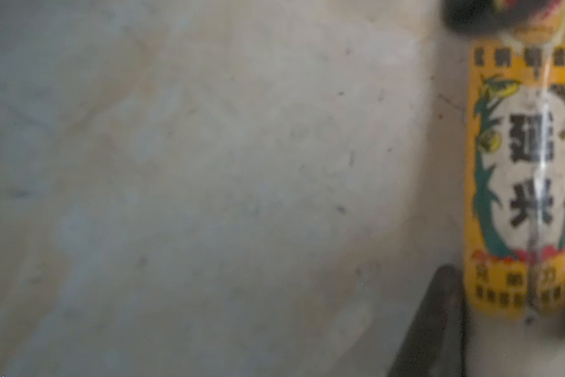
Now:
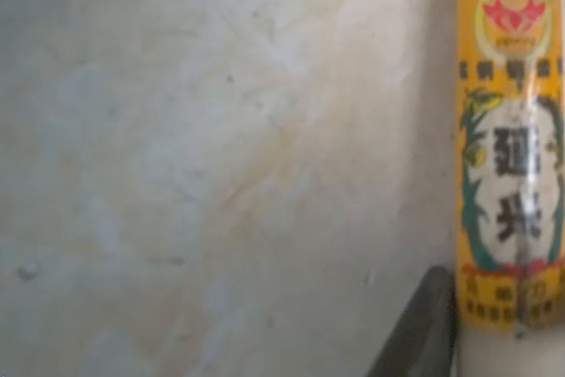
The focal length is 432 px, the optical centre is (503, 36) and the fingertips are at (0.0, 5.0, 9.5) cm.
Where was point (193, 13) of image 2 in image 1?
out of view
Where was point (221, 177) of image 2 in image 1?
[69, 97]
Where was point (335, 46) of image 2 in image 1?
out of view
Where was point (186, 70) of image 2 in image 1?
out of view
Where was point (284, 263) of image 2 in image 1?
[154, 194]
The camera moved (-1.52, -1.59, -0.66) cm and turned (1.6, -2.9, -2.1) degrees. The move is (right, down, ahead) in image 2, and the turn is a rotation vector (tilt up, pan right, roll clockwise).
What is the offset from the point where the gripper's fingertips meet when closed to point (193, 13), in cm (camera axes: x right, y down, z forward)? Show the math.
Same point in image 1: out of view, so can't triangulate
Depth ≈ 7.7 cm
Right of the camera = (x − centre x) × depth ÷ focal length = (193 − 503) × 7.7 ÷ 432 = -5.5 cm
Down from the camera = (y − centre y) × depth ÷ focal length = (13 − 36) × 7.7 ÷ 432 = -0.4 cm
From the fingertips = (right, down, depth) − fingertips = (-5.5, -0.4, 7.7) − (0.0, 5.0, 9.5) = (-5.5, -5.4, -1.8) cm
Between the fingers? no
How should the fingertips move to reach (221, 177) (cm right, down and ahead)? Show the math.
Same point in image 1: (69, 97)
Lens distortion: small
Without the rotation = (69, 97) rotated by (-1.6, 2.9, 2.1) degrees = (107, 91)
Parallax in x = 107 − 221 = -114 px
Pixels from centre = 107 − 503 = -396 px
Depth = (focal length × move right − pixels from centre × move ahead) ÷ parallax = (432 × (-1.52) − (-396) × (-0.66)) ÷ (-114) = (-656.64 − 261.36) ÷ (-114) = -918 ÷ (-114) = 8.1 cm
Right of the camera = (x − centre x) × depth ÷ focal length = (221 − 503) × 8.1 ÷ 432 = -5.3 cm
Down from the camera = (y − centre y) × depth ÷ focal length = (177 − 36) × 8.1 ÷ 432 = 2.6 cm
From the fingertips = (right, down, depth) − fingertips = (-5.3, 2.6, 8.1) − (0.0, 5.0, 9.5) = (-5.3, -2.4, -1.4) cm
Between the fingers? no
